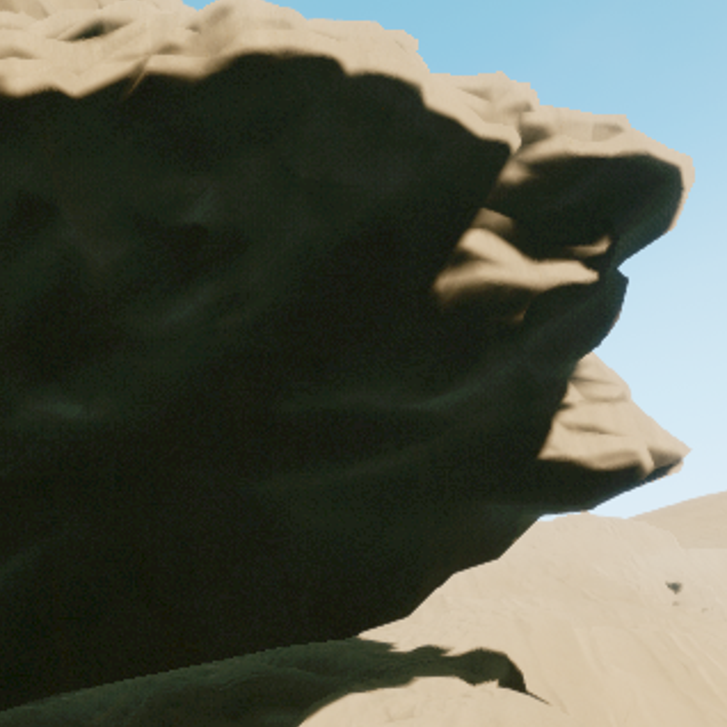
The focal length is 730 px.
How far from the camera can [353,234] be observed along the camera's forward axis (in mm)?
9757

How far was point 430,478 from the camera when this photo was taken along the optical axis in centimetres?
1257

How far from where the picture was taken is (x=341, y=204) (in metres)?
9.43

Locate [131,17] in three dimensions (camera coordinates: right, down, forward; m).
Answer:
(-2.56, -3.86, 7.54)

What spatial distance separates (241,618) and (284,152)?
303 inches

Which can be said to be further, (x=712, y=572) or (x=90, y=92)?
(x=712, y=572)

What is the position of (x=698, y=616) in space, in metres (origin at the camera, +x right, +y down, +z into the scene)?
(12.29, 9.42, 31.63)

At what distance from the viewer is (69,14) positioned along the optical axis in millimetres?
7584

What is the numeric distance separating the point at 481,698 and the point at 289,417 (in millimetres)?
4242

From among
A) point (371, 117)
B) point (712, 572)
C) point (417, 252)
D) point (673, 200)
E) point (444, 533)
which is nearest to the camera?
point (371, 117)

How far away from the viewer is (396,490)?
40.4ft

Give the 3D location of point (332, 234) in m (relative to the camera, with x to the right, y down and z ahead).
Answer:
(-0.45, -1.73, 9.66)

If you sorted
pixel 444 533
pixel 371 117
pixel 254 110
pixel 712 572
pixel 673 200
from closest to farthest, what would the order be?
pixel 254 110
pixel 371 117
pixel 673 200
pixel 444 533
pixel 712 572

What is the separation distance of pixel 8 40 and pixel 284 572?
917 centimetres

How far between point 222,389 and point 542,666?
28.3 ft

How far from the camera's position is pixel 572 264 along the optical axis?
36.4 feet

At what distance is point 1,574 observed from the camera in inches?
405

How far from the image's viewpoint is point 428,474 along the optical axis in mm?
12537

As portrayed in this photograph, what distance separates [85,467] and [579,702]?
9.58 metres

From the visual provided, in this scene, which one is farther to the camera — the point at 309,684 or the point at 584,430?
the point at 309,684

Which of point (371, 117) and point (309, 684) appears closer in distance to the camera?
point (371, 117)

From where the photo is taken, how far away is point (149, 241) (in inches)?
333

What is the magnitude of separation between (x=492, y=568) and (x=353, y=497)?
83.0 feet
